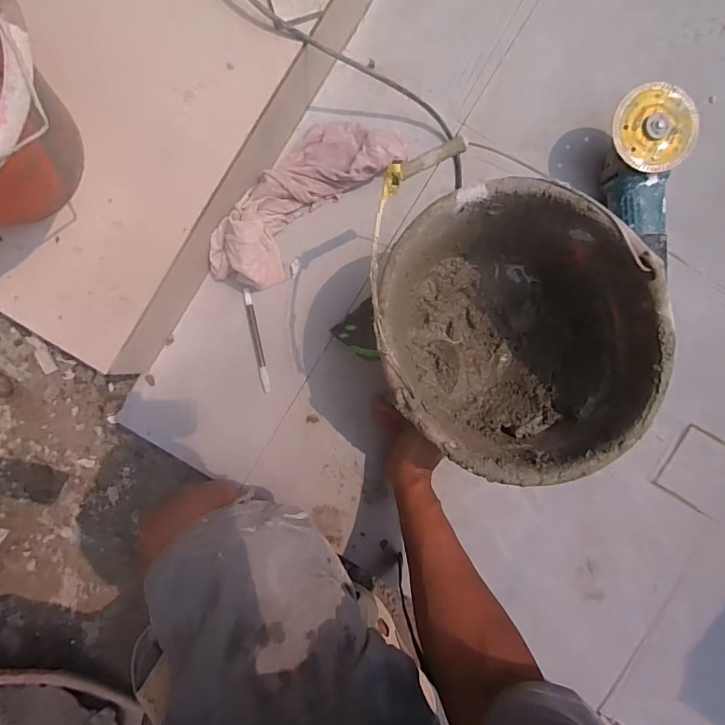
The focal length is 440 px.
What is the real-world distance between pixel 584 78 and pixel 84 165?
2.121ft

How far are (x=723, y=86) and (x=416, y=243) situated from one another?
0.533 metres

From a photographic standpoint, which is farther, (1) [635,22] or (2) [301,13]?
(1) [635,22]

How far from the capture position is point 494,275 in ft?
1.822

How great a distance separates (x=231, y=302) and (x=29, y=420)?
37.8 cm

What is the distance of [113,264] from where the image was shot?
0.516 m

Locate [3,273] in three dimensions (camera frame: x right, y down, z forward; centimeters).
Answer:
(-41.8, -10.4, 51.2)

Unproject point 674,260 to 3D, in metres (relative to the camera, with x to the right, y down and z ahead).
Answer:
(0.431, -0.141, 0.607)

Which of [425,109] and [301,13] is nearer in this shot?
[301,13]

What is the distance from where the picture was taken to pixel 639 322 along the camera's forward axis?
42.5cm

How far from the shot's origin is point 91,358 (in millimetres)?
515

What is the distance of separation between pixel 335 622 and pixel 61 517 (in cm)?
50.5

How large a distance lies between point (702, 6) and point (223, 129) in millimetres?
657

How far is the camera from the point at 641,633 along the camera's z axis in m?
0.627

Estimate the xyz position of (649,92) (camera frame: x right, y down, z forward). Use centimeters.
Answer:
(33.7, -31.6, 51.5)

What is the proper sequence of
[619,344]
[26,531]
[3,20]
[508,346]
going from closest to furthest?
[3,20]
[619,344]
[508,346]
[26,531]

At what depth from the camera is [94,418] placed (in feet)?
2.177

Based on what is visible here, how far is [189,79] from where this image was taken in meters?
0.504

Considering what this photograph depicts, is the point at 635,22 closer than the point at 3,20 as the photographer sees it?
No

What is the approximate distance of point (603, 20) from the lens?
1.956 feet

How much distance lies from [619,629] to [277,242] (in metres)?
0.728

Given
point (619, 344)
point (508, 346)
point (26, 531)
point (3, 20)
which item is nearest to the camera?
point (3, 20)

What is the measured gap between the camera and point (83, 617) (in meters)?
0.676
